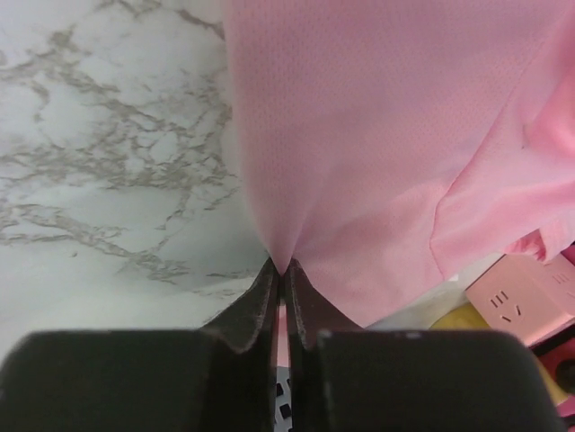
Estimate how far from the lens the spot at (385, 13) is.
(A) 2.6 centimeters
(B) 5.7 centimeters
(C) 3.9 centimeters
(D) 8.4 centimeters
(D)
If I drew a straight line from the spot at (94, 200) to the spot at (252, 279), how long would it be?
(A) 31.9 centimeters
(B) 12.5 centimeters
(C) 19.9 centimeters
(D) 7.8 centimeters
(D)
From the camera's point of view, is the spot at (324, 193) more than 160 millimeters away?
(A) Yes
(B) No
(B)
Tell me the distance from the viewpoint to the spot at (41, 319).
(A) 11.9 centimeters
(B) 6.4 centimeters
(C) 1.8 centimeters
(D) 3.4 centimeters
(A)
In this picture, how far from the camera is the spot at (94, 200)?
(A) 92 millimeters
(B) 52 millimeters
(A)
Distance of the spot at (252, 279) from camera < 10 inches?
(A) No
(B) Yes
(B)
